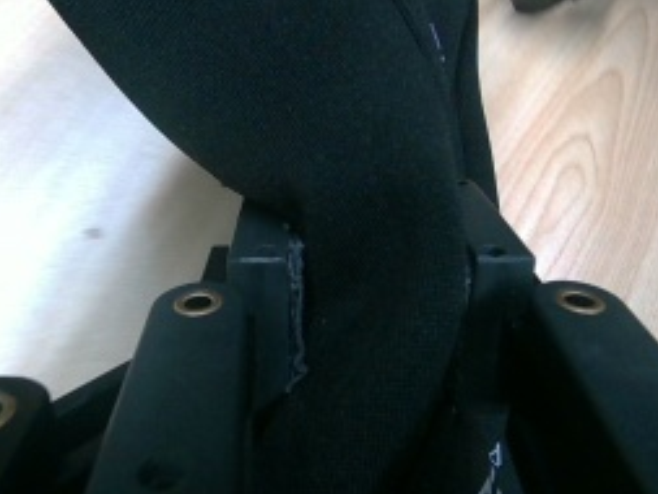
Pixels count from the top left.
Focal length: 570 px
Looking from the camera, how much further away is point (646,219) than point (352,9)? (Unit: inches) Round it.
Something like 5 inches.
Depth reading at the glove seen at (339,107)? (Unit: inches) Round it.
Maybe 3 inches.
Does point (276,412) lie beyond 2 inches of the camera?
Yes.
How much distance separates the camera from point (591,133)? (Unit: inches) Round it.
Approximately 8 inches.
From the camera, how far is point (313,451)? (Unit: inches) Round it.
Estimated at 3 inches.
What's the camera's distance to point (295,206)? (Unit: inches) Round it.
About 4 inches from the camera.
